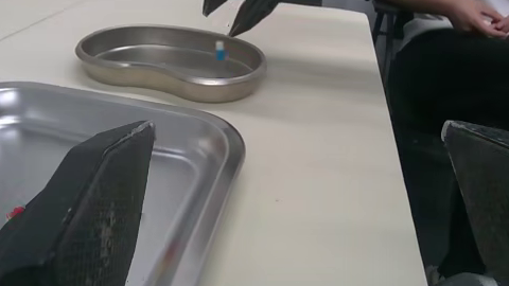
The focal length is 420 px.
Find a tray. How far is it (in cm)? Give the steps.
Location: (176, 59)
Edge pixels: (78, 44), (263, 77)
Size in pixels = √((263 - 78)² + (77 - 44)²) = 188 px
True size ≈ 17.4 cm
Depth = focal length × true size / size in pixels = 420 × 17.4 / 188 = 38.9 cm
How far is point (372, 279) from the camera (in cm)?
21.1
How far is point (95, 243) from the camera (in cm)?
6.7
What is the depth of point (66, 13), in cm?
51.8
